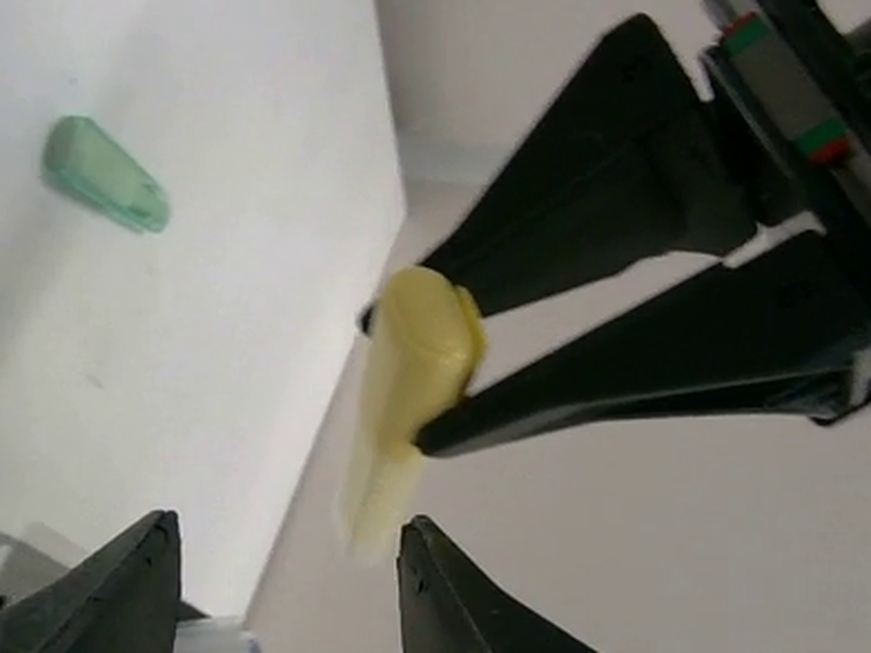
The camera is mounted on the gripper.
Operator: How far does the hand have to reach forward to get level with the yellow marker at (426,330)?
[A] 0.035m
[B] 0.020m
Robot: A
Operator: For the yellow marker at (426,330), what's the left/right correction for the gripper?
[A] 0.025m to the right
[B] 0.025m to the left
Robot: A
